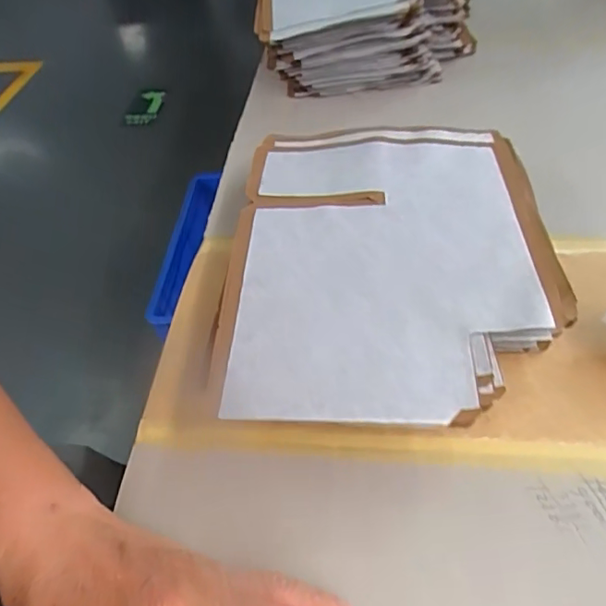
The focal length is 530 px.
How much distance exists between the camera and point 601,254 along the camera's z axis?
1.210 ft

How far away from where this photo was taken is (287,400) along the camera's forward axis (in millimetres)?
272

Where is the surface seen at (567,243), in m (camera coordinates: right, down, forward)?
(0.189, -0.043, 0.378)

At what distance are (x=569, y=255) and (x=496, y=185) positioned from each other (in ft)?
0.242

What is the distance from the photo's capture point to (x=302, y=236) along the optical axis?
1.144 ft

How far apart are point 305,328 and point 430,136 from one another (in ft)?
0.662

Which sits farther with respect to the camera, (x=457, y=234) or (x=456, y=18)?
(x=456, y=18)

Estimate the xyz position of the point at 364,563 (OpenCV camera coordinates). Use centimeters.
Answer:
(3.0, 12.9, 26.2)

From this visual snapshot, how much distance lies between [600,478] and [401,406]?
0.112 m

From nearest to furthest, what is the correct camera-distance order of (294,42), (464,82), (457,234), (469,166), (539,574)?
(539,574) < (457,234) < (469,166) < (294,42) < (464,82)

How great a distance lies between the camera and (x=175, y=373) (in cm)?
33.3

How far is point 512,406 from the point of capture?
30.6 centimetres

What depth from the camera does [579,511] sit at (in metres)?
0.263

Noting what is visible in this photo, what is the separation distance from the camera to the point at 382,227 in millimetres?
343

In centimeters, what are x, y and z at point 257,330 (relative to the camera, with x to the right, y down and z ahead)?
(-2.6, 1.6, 30.6)

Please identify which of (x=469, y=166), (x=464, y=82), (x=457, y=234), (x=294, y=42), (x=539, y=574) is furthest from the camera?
(x=464, y=82)

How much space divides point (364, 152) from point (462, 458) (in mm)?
233

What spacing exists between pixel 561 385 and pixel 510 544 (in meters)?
0.100

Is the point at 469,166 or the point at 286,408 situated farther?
the point at 469,166

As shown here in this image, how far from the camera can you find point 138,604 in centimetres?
20.3

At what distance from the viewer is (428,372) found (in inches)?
10.64

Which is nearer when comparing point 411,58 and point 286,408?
point 286,408

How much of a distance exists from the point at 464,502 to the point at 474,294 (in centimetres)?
11.3
